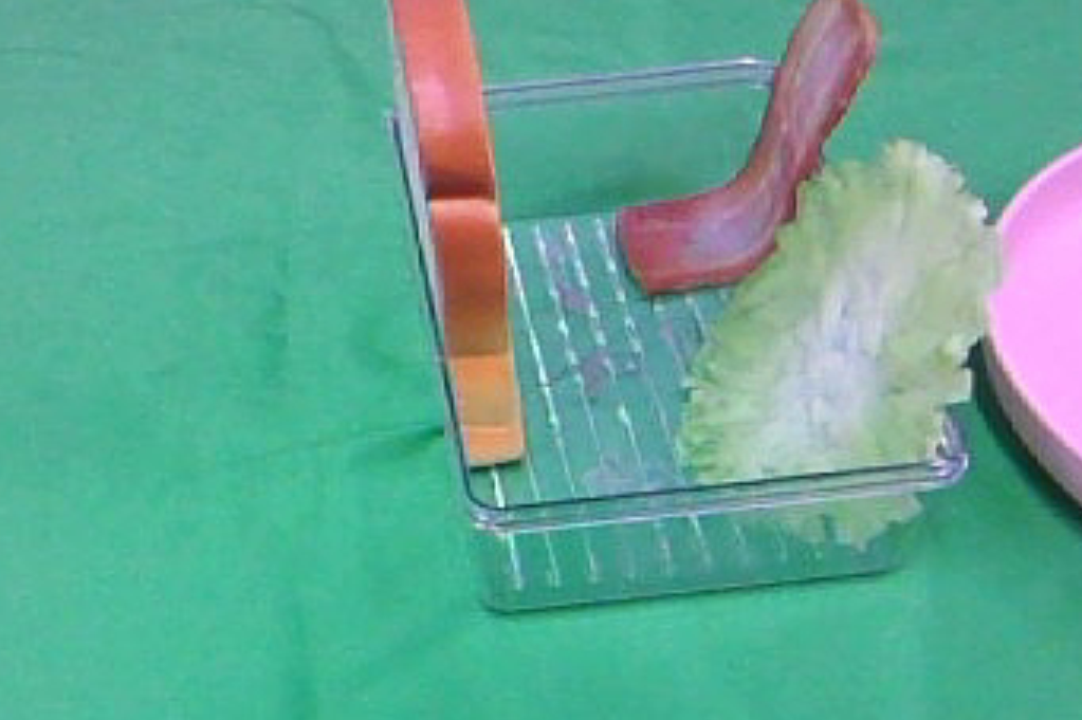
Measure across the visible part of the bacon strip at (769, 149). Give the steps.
True span ≈ 10.7 cm
Opposite edges: (644, 289), (877, 29)
Span in pixels = √((877 − 644)² + (289 − 29)²) = 349 px
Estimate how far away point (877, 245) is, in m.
0.456
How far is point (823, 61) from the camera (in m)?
0.490
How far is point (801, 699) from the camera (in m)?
0.424
